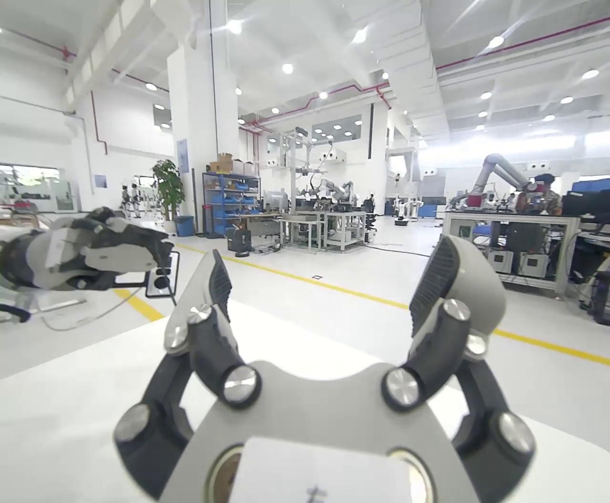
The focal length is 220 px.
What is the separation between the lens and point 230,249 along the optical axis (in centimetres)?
400.4

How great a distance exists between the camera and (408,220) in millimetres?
6659

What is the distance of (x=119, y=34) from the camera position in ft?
13.930

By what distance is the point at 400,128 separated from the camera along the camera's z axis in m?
6.470

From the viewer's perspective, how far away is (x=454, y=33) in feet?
13.618

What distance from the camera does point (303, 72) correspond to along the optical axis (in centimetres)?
530.2

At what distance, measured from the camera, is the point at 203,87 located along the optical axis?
4.547 metres

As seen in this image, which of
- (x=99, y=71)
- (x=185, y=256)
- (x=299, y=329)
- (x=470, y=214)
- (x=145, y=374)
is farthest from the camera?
(x=99, y=71)

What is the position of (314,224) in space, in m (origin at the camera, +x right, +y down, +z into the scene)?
(-0.179, -0.225, 4.270)

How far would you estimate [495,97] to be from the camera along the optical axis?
5.330 meters

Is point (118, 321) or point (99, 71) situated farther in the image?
point (99, 71)

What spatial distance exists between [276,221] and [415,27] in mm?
4242

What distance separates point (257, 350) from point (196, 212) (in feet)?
16.583

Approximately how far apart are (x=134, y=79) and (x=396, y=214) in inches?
324.13

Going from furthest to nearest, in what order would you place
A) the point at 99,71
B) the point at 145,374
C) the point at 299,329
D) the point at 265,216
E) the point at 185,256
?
the point at 99,71
the point at 265,216
the point at 185,256
the point at 299,329
the point at 145,374

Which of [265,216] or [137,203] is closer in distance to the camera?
[265,216]

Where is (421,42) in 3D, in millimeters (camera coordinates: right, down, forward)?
(1785, -3520, 3878)

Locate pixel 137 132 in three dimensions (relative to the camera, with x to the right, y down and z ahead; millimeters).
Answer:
(-5153, -2851, 5892)

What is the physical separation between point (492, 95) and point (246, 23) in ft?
19.379

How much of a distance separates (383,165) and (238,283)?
17.961 feet

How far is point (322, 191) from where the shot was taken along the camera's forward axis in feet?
14.782

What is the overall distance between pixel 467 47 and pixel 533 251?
4.638 m

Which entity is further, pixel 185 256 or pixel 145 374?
pixel 185 256
